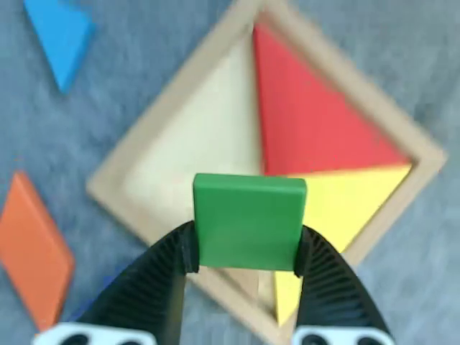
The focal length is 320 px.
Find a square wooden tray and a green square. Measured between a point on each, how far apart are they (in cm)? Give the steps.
Square wooden tray: at (232, 287), depth ~ 15.3 cm
Green square: at (248, 215), depth ~ 10.6 cm
Difference in the image plane ~ 4.1 cm
Depth difference = 15.3 - 10.6 = 4.7 cm
Straight-line distance = sqrt(difference in the image plane**2 + depth difference**2) = sqrt(4.1**2 + 4.7**2) = 6.2 cm
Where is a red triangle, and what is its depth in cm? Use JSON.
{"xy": [313, 132], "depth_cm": 15.0}
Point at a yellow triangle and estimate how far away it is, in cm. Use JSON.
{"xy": [343, 199], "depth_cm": 15.3}
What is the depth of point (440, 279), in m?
0.167
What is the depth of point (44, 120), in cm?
15.3
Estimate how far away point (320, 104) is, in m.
0.150
